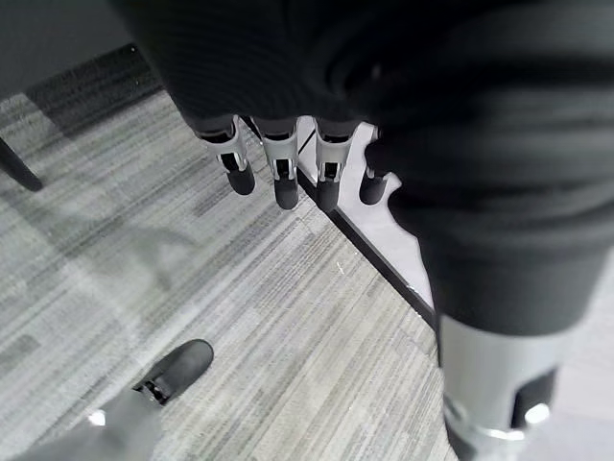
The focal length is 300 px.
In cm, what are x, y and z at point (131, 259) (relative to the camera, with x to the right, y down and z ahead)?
(-31.6, 1.9, 52.9)

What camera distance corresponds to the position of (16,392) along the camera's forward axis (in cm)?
42.6

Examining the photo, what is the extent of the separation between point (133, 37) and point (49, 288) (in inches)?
21.75

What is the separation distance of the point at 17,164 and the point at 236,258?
35.3 cm

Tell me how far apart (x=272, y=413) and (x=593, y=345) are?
0.581m

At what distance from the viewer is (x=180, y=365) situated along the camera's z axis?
1.702 feet

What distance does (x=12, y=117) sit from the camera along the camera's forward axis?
49.6 centimetres

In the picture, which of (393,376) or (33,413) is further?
(393,376)

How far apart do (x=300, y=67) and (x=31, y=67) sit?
0.341m

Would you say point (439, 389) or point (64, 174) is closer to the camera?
point (64, 174)

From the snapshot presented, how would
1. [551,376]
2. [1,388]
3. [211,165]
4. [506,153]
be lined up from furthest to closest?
[211,165] > [1,388] > [551,376] > [506,153]

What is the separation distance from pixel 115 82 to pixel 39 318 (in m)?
0.457

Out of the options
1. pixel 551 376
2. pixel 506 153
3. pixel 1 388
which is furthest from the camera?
pixel 1 388

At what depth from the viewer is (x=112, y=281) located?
0.507m

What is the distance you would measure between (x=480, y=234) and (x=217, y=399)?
58.1 centimetres

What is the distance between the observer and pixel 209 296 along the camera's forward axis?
0.571 meters

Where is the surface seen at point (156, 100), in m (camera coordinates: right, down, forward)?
(-0.321, -0.307, 0.623)

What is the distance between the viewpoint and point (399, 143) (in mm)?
64

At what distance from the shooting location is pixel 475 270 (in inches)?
2.78

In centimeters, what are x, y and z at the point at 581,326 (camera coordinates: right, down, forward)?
(45.6, 13.1, 50.6)

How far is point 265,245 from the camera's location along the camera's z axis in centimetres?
64.9

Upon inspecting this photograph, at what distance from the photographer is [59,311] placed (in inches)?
18.43
